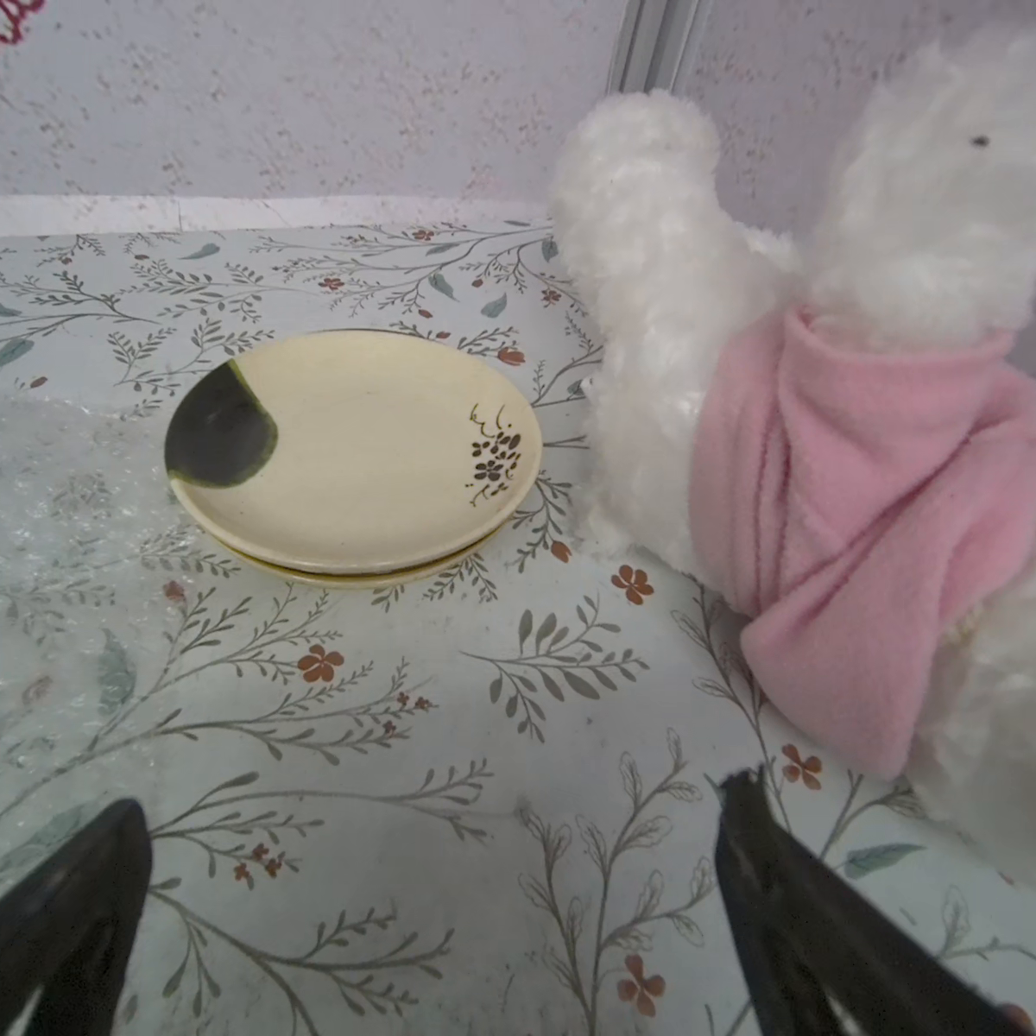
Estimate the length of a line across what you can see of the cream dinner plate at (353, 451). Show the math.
Actual size ≈ 14.8 cm
Edge pixels: (165, 453), (540, 453)
Size in pixels = 540 - 165 = 375 px
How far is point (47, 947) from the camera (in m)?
0.071
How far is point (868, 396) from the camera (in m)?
0.140
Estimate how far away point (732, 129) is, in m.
0.372
